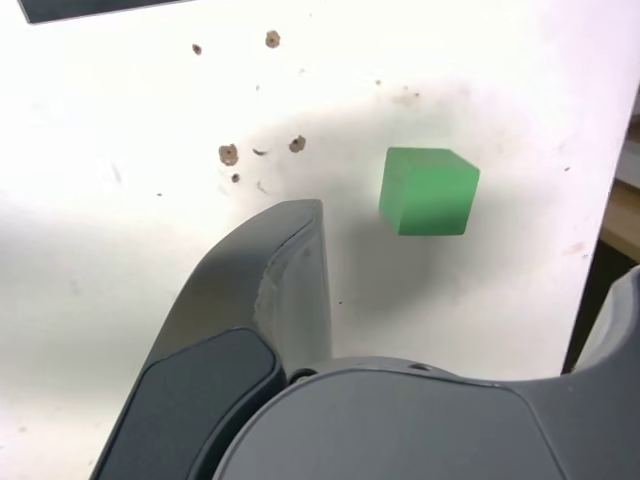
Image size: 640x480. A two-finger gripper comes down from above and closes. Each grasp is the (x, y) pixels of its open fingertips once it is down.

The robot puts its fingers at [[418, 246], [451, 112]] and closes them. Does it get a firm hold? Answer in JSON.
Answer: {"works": true}

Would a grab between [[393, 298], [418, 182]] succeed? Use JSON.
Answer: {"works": false, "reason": "finger_hits_object"}

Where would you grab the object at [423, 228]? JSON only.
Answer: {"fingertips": [[364, 220], [468, 133]]}

